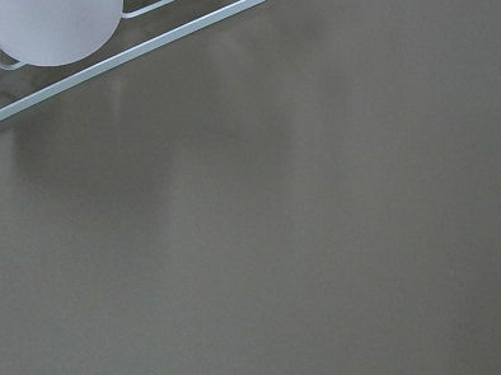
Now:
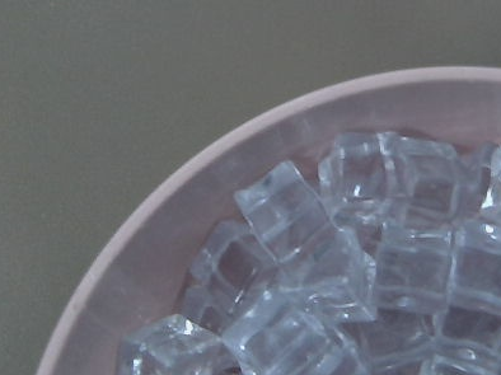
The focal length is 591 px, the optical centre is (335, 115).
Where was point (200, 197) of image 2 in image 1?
out of view
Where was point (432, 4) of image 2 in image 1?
out of view
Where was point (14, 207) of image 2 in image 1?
out of view
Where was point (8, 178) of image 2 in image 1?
out of view
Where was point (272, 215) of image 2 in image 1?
out of view
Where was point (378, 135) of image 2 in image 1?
out of view
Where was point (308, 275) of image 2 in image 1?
out of view
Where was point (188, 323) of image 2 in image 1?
out of view
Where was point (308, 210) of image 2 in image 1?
out of view
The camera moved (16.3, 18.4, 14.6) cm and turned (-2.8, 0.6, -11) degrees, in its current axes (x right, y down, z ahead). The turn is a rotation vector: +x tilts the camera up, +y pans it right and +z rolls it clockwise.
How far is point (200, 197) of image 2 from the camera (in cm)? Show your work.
Same point in image 1: out of view, so can't triangulate
Depth: about 15.0 cm
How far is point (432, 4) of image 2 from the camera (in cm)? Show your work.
Same point in image 1: out of view, so can't triangulate
Depth: about 24.4 cm
